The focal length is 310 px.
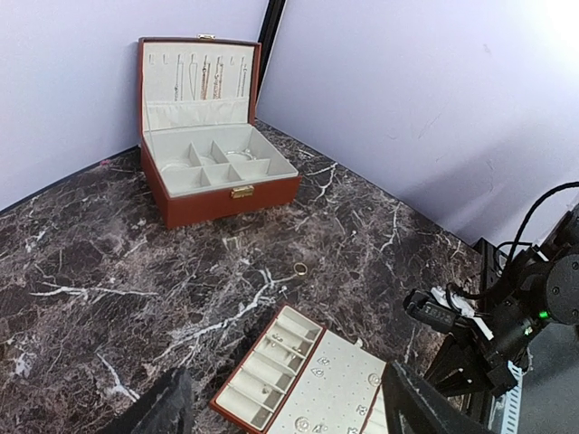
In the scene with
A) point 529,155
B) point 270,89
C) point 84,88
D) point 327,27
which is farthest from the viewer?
point 270,89

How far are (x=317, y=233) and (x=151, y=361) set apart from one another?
32.8cm

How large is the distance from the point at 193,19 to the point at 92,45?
0.22 m

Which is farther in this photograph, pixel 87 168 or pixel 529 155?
pixel 529 155

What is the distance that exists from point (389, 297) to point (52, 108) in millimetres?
605

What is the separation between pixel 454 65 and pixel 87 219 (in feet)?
2.45

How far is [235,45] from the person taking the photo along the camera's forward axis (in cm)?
51.6

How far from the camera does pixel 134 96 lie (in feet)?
1.65

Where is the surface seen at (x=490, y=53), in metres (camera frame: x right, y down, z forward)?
(0.433, -0.341, 0.480)

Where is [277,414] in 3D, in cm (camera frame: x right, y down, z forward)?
(-0.5, 19.4, 26.5)

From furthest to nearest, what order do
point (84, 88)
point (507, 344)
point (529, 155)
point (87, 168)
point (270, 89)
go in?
point (270, 89), point (529, 155), point (87, 168), point (84, 88), point (507, 344)

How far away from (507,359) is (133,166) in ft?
2.02

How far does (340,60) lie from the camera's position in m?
0.67

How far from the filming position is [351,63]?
661 millimetres

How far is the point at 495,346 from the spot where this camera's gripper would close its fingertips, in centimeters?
26.0

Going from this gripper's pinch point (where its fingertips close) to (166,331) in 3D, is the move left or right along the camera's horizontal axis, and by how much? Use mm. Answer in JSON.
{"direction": "left", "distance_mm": 134}

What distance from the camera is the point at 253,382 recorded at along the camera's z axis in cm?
29.3

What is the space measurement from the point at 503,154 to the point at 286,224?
510mm

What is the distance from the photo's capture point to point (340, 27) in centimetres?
62.9

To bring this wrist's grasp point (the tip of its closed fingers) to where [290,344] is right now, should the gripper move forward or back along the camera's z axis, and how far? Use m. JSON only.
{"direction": "forward", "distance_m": 0.247}

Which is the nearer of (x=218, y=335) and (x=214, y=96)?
(x=218, y=335)

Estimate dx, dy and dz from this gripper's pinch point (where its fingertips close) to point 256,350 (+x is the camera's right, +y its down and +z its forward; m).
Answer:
(-0.030, 0.088, 0.221)

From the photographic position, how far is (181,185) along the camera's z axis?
1.613ft

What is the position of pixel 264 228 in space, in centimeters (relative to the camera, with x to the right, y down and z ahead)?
(-2.8, 1.6, 49.0)

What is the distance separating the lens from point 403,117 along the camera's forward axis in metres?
0.66

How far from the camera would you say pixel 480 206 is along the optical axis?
64.0 centimetres

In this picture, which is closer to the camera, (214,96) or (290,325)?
(290,325)
